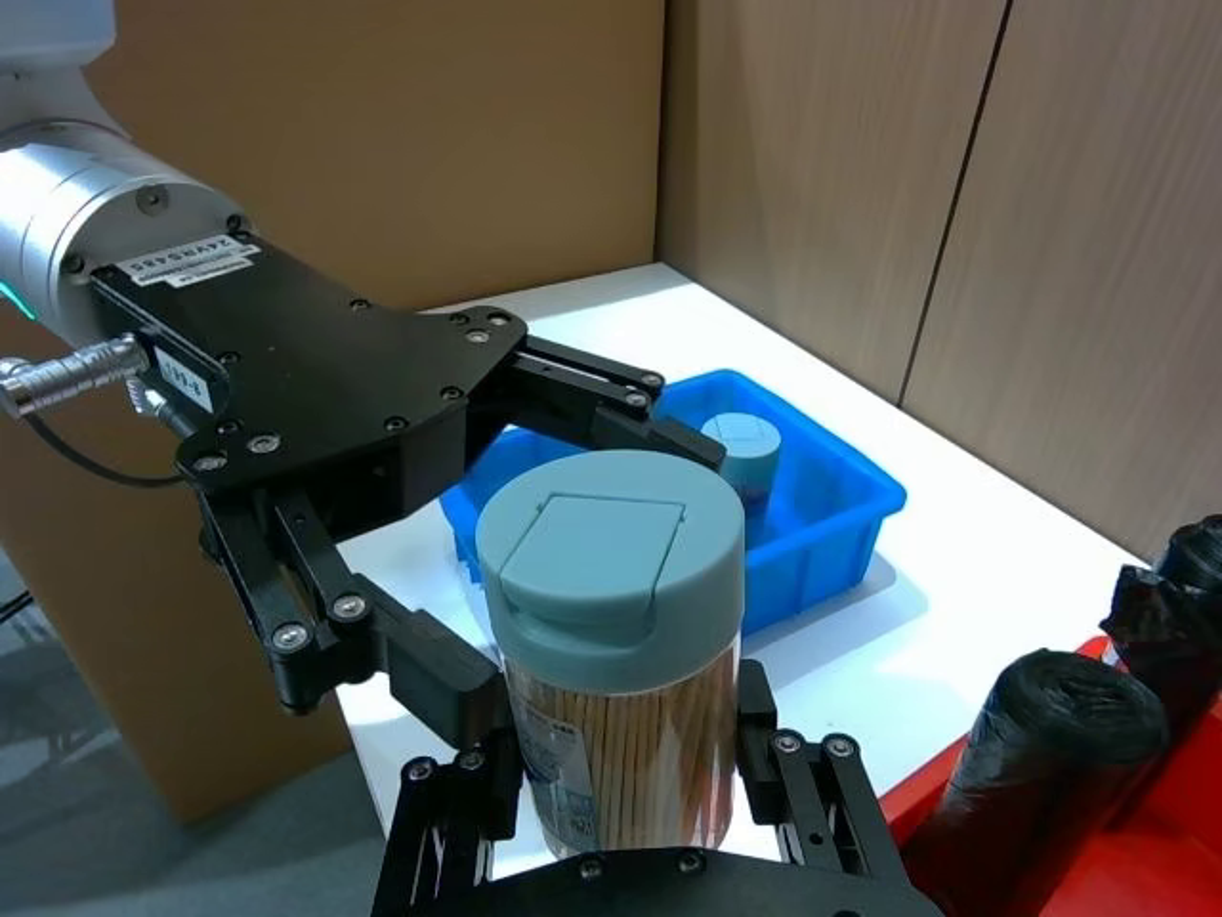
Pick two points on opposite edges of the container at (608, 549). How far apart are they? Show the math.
True size ≈ 3.9 cm
Edge pixels: (505, 657), (737, 645)
Size in pixels = √((737 − 505)² + (657 − 645)²) = 232 px
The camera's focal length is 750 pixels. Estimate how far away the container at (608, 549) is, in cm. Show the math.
Distance = focal length × true size / size in pixels = 750 × 3.9 / 232 = 12.6 cm
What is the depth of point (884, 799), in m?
0.286
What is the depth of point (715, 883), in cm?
11.0
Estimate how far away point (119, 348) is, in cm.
17.1
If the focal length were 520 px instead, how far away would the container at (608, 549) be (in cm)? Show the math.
Distance = focal length × true size / size in pixels = 520 × 3.9 / 232 = 8.7 cm
